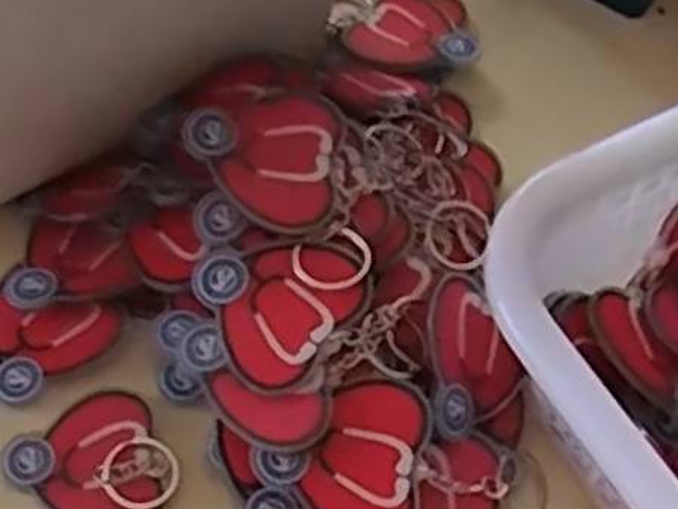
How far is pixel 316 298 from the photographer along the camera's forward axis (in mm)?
341

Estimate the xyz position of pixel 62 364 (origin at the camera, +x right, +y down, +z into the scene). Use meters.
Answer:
(-0.096, 0.038, 0.366)

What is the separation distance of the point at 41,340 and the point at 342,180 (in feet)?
0.388

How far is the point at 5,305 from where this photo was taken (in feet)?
1.215

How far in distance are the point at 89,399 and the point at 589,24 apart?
28.4 cm

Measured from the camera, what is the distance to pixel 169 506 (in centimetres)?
34.6

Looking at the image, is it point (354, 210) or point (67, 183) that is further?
point (67, 183)

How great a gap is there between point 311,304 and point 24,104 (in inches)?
4.50

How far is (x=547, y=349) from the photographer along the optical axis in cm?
32.0

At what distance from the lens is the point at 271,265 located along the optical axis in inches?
13.81

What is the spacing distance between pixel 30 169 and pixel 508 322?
0.586 ft

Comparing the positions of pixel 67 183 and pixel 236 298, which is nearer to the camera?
pixel 236 298

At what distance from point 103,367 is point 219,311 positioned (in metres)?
0.050

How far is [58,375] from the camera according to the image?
364 millimetres

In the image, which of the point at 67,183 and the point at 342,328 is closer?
the point at 342,328

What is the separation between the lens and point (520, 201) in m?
0.332

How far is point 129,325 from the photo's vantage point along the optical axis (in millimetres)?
372

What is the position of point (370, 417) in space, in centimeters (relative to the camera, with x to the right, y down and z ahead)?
(1.0, 5.2, 34.5)

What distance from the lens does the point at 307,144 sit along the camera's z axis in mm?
360

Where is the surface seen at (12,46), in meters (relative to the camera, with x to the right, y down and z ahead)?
(-0.098, -0.063, 0.320)

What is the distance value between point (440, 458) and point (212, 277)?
95 mm
